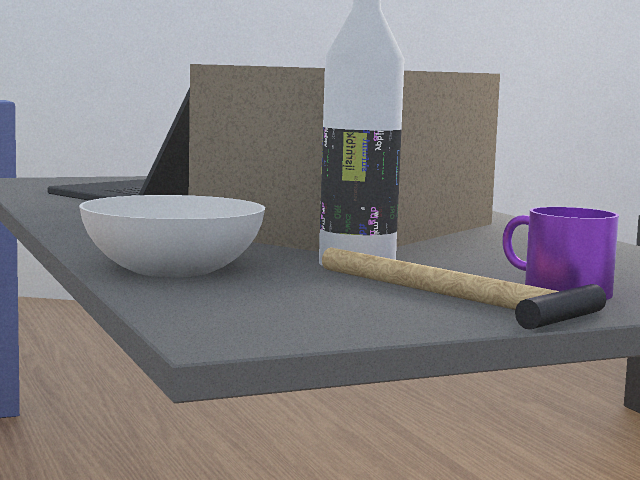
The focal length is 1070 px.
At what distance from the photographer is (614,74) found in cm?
408.0

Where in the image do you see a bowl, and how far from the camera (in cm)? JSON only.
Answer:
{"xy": [172, 237], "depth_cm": 105.1}

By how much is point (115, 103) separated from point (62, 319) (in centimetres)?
92.0

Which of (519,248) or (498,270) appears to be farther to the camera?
(519,248)

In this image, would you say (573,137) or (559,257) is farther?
(573,137)

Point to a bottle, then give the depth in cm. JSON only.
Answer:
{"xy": [362, 136], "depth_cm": 115.3}

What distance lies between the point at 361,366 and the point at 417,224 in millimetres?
555

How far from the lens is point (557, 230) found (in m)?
1.047

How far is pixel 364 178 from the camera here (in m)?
1.160

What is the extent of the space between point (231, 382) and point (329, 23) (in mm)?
3562

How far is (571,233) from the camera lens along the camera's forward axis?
3.419 ft

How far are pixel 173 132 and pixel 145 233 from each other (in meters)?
0.524

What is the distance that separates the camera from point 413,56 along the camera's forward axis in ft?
13.771

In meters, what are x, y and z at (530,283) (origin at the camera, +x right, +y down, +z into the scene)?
(0.213, 0.044, 1.080)

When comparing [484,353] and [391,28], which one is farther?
[391,28]

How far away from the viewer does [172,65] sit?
436.6 centimetres

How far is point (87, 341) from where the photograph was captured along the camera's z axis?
3926 mm

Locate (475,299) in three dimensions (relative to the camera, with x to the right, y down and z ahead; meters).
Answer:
(0.150, 0.057, 1.026)

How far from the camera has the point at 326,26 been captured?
423.7 centimetres
